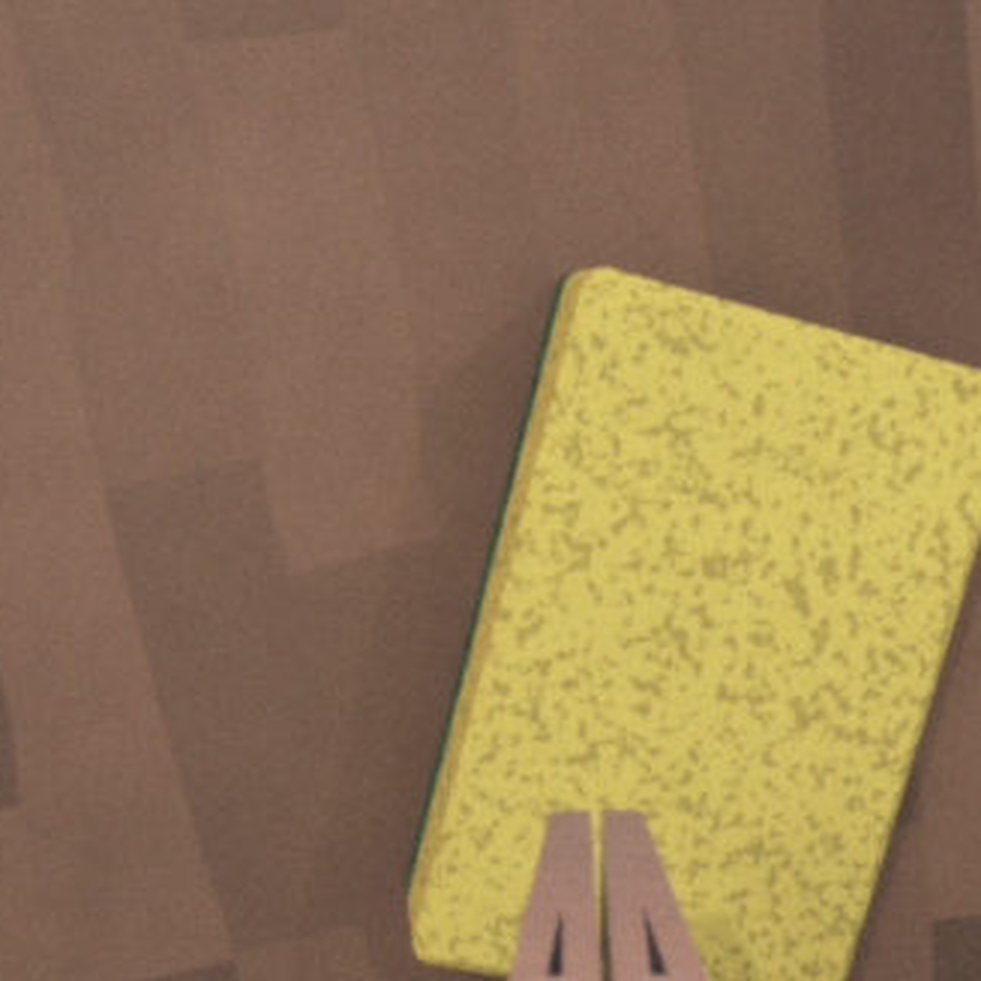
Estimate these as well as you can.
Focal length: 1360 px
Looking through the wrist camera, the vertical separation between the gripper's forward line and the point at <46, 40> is 0.059 metres up.
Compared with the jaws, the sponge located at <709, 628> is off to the right.
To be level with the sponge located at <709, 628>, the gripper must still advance 0.053 metres.
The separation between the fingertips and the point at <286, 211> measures 0.103 metres.
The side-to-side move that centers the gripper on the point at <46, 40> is 0.069 metres to the left.
